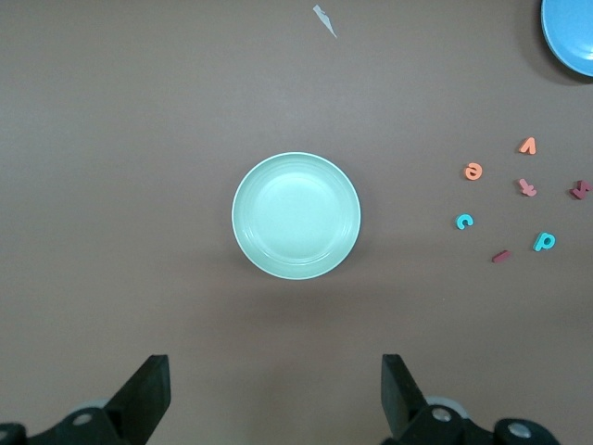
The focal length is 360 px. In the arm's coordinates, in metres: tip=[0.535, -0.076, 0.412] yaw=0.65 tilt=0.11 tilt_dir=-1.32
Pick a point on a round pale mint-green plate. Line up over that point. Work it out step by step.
Round pale mint-green plate: pixel (295, 204)
Spot straight below the gripper: (304, 216)
Gap right in the image ≈ -0.014 m
Gap up in the image ≈ 0.019 m
Image right, in the arm's axes = (cos(yaw), sin(yaw)) = (cos(0.65), sin(0.65)) = (0.796, 0.605)
Image up, in the arm's axes = (-sin(yaw), cos(yaw)) = (-0.605, 0.796)
Move = gap right × image right + gap up × image up = -0.014 × (0.796, 0.605) + 0.019 × (-0.605, 0.796) = (-0.023, 0.007) m
Target = tip + move = (0.535, -0.076) + (-0.023, 0.007) = (0.512, -0.069) m
Length of the move = √((-0.023)² + 0.007²) = 0.024 m
Lined up already (within 0.02 m)? 0.024 ≥ 0.02, so no
